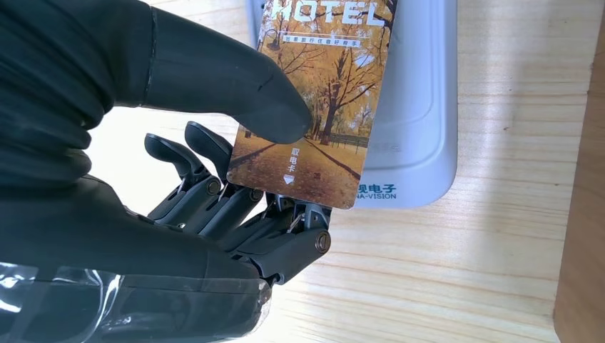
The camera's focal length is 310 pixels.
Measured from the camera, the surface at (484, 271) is 15.9 cm away.
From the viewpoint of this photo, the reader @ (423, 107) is 12.4 cm away.
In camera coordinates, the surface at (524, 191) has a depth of 14.6 cm.
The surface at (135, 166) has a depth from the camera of 23.1 cm.
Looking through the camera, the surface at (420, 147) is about 12.8 cm away.
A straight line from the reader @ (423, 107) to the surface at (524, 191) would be 7.1 cm long.
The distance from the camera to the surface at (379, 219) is 17.2 cm.
